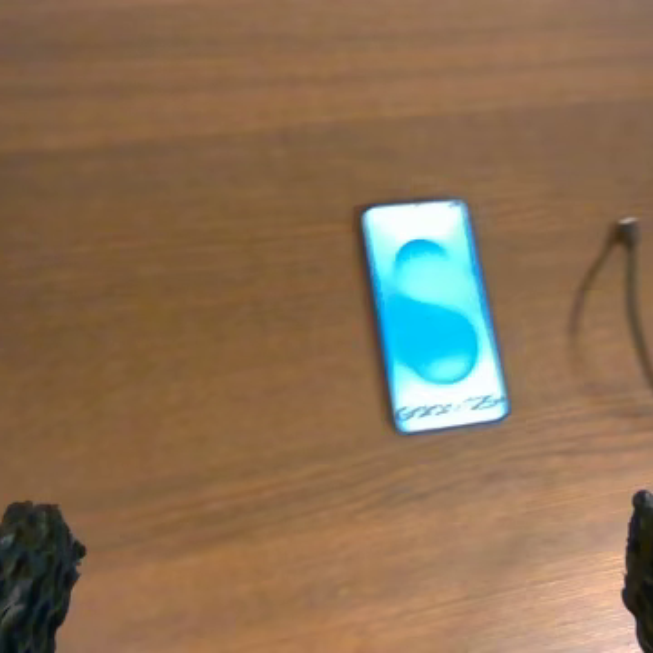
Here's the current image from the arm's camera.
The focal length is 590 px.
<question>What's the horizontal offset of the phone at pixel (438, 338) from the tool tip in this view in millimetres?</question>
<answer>Approximately 56 millimeters to the right.</answer>
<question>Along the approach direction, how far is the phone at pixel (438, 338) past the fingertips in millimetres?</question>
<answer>The phone at pixel (438, 338) is 277 millimeters ahead.</answer>
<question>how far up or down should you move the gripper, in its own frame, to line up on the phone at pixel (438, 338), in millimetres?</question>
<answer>The gripper should go 106 millimeters down.</answer>
